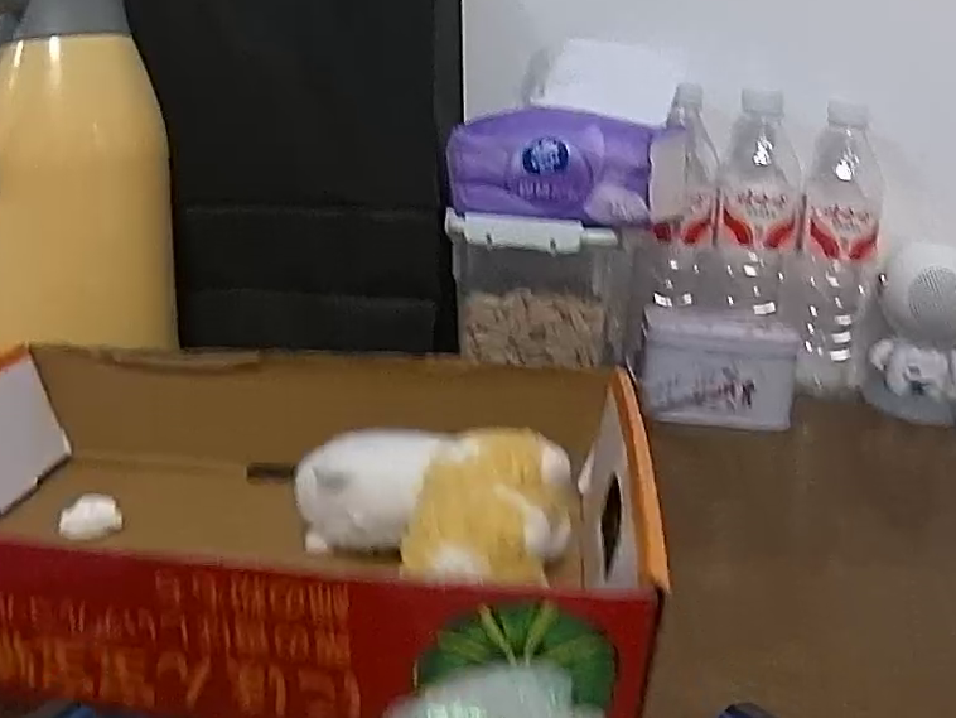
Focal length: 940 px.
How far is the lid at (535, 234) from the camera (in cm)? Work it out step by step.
True size ≈ 11.1 cm
Opposite edges: (446, 226), (618, 242)
Size in the image = √((618 - 446)² + (242 - 226)²) = 173 px
Distance = focal length · true size / size in the image = 940 · 11.1 / 173 = 60.3 cm
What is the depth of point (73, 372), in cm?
49.7
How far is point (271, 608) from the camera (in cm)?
26.7
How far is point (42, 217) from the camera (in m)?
0.519
